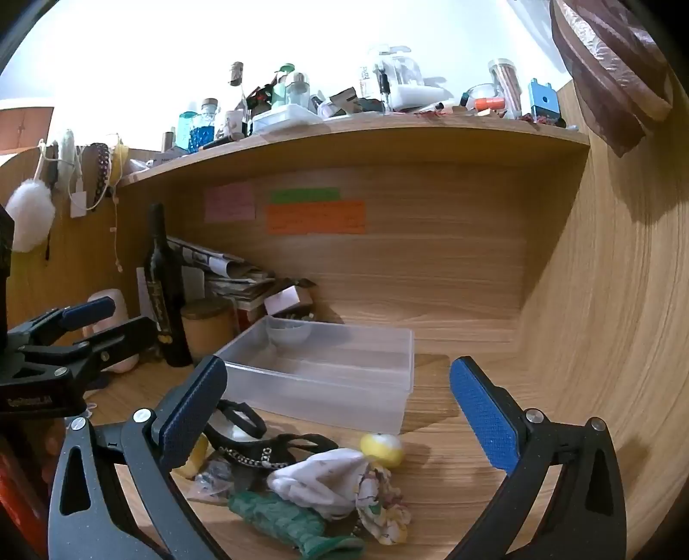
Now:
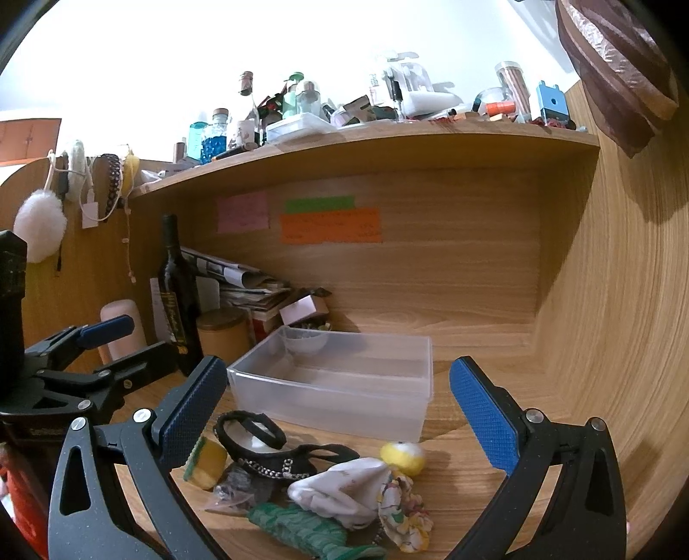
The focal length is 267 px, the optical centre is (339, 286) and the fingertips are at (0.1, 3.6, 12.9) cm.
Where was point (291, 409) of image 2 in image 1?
[272, 399]
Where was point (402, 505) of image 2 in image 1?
[380, 496]
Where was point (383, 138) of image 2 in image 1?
[368, 130]
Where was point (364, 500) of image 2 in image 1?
[342, 490]
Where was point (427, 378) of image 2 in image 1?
[408, 371]
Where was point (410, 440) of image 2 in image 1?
[389, 432]
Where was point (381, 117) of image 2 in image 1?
[367, 109]
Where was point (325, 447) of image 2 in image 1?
[304, 437]
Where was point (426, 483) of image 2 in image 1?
[405, 476]
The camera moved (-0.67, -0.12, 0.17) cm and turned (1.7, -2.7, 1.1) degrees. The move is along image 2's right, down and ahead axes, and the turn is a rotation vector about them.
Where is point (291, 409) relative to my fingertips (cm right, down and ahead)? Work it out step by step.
Match in image 1: (272, 399)
Lens distortion: small
Corrected for the turn = (272, 399) rotated by (-1.7, 2.7, -1.1) degrees = (287, 408)
Shift in x = 287 − 291 = -4 px, too small to triangulate
Depth by eye ≈ 30.3 cm
Right of the camera ≈ -5.9 cm
Down from the camera ≈ 15.4 cm
Offset = (right, down, depth) − fingertips = (-5.9, 15.4, 30.3) − (0.1, 3.6, 12.9) = (-6.0, 11.8, 17.4) cm
Would closing now pinch that exact spot? no
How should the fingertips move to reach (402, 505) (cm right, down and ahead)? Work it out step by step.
Match in image 1: (380, 496)
Lens distortion: too large to triangulate
Depth by eye ≈ 14.6 cm
Right of the camera ≈ 4.8 cm
Down from the camera ≈ 16.5 cm
Offset = (right, down, depth) − fingertips = (4.8, 16.5, 14.6) − (0.1, 3.6, 12.9) = (4.7, 12.9, 1.7) cm
Would closing now pinch that exact spot? no
